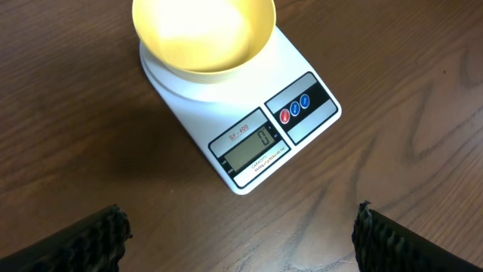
Horizontally, the display is offset from the gripper to the right.
The sideways correction needed to align the end effector with the digital kitchen scale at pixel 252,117 is 1 centimetre to the right.
Relative to the gripper, the yellow bowl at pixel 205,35 is on the left.
The horizontal offset in the image from the tool tip to the blue button at pixel 304,98 is 7 centimetres to the right.
To line the gripper up with the yellow bowl in its own frame, it must move 6 centimetres up.
